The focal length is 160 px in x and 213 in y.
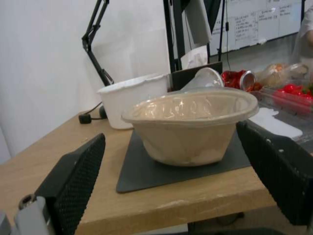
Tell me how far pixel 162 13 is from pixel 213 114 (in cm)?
60.1

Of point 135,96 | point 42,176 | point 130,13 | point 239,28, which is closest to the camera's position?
point 42,176

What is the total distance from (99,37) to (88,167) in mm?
768

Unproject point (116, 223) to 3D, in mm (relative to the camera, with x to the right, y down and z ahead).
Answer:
(-46, 87, 179)

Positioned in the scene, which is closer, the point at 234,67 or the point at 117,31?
the point at 117,31

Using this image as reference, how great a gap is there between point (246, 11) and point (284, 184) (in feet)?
9.572

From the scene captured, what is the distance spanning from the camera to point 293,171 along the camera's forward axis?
0.069 m

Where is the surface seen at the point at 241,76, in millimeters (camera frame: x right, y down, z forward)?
(249, -98, 473)

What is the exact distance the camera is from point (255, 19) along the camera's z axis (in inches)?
94.68

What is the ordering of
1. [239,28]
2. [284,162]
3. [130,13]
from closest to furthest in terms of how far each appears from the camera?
[284,162], [130,13], [239,28]

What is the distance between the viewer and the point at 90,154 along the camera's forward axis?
9.6 cm

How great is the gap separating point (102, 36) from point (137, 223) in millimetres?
732

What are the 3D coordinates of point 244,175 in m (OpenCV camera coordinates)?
(0.106, 0.050, 0.194)

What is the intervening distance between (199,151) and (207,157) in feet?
0.052

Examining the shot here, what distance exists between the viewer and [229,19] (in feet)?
7.847

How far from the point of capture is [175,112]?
0.305 meters

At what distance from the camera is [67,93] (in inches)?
31.65

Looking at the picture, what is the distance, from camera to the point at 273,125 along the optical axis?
0.277m

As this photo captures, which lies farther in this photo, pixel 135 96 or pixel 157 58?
pixel 157 58

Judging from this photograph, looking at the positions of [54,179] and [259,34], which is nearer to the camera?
[54,179]

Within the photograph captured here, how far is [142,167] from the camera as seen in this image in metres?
0.254

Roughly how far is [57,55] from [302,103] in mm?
916

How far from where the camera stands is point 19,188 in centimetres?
28.0
